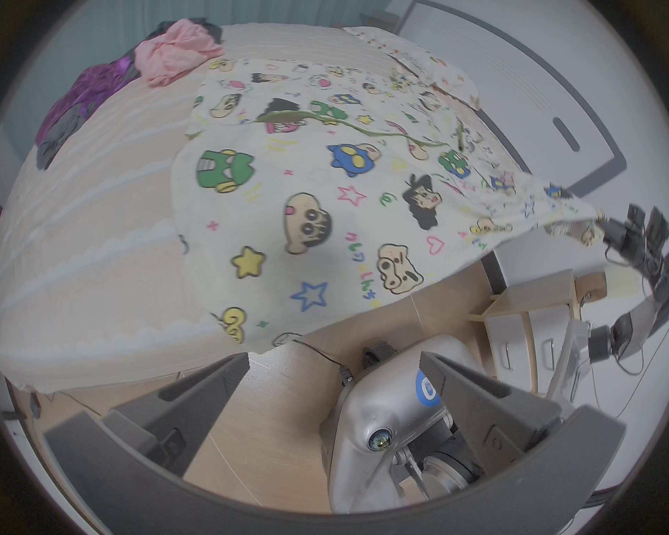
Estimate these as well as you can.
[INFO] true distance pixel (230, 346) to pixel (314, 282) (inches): 3.5
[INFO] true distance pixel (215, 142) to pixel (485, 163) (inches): 16.9
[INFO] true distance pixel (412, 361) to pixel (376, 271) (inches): 11.3
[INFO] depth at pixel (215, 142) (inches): 5.0
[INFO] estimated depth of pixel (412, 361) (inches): 13.1
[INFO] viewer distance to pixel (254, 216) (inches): 4.7
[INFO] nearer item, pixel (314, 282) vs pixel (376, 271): pixel (314, 282)
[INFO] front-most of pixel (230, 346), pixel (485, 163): pixel (230, 346)
